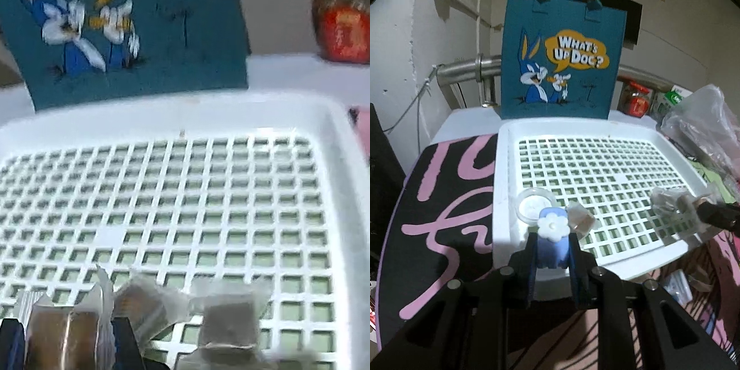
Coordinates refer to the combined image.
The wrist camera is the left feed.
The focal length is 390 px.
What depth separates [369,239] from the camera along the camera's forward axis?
0.569 ft

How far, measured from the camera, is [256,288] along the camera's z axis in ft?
0.57

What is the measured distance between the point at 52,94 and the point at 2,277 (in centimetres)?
27.5

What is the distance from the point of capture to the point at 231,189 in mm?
251

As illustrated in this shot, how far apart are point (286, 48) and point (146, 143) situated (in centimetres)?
27.4

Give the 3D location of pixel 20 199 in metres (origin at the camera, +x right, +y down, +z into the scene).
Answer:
(-0.126, 0.010, 0.280)

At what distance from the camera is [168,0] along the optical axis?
362 mm

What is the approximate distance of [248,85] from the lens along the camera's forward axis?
39.4 cm

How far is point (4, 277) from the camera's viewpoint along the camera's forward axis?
8.57 inches

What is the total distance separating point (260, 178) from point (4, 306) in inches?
7.10

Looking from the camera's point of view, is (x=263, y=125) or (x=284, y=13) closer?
(x=263, y=125)

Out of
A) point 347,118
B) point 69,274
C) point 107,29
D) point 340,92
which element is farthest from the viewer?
point 107,29

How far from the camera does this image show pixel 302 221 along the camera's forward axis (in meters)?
0.22

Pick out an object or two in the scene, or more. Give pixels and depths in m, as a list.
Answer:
- red-lid jar (347, 19): 0.367 m
- wrapped brown packet (63, 341): 0.106 m

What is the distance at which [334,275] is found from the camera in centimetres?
18.9

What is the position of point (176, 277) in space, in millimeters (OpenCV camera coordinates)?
(-3, 49, 202)

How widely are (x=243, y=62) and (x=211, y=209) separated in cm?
20.5

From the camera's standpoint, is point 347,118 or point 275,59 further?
point 275,59
